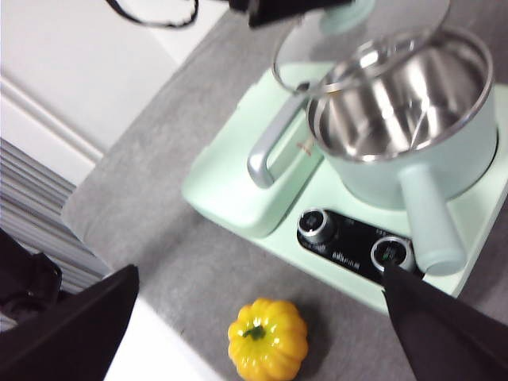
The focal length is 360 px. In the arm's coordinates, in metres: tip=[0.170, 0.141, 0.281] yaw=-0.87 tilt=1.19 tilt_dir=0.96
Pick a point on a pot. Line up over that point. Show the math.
Pot: at (383, 158)
Where the gripper would land: below the image
Offset right in the image ≈ 0.039 m
Offset up in the image ≈ 0.152 m
Image right, in the arm's axes = (cos(yaw), sin(yaw)) = (cos(-0.87), sin(-0.87)) = (0.645, -0.764)
Image up, in the arm's axes = (-sin(yaw), cos(yaw)) = (0.764, 0.645)
Move = offset right · image right + offset up · image up = 0.039 · (0.645, -0.764) + 0.152 · (0.764, 0.645) = (0.141, 0.068) m
Goal = tip + move = (0.170, 0.141) + (0.141, 0.068) = (0.311, 0.209) m
Length of the move = √(0.141² + 0.068²) = 0.157 m
Lined up already (within 0.02 m)? 0.157 ≥ 0.02, so no
